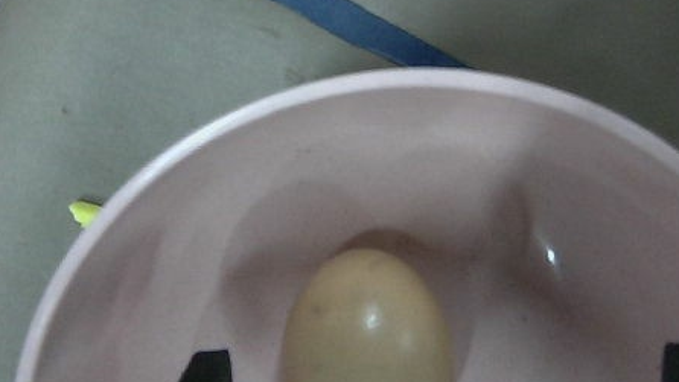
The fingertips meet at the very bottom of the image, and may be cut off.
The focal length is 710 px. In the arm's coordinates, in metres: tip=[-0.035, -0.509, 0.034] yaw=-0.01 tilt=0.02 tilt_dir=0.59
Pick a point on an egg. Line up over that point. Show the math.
Egg: at (369, 362)
Where the gripper would land: (439, 353)
Error right in the image ≈ -0.017 m
Error up in the image ≈ -0.001 m
Image right, in the arm's axes = (cos(yaw), sin(yaw)) = (cos(-0.01), sin(-0.01)) = (1.000, -0.010)
Image up, in the arm's axes = (-sin(yaw), cos(yaw)) = (0.010, 1.000)
Move = error right · image right + error up · image up = -0.017 · (1.000, -0.010) + (-0.001) · (0.010, 1.000) = (-0.017, -0.001) m
Target = tip + move = (-0.035, -0.509) + (-0.017, -0.001) = (-0.052, -0.510) m
Distance to move = √((-0.017)² + (-0.001)²) = 0.017 m
Already lined up (within 0.02 m)? 0.017 < 0.02, so yes
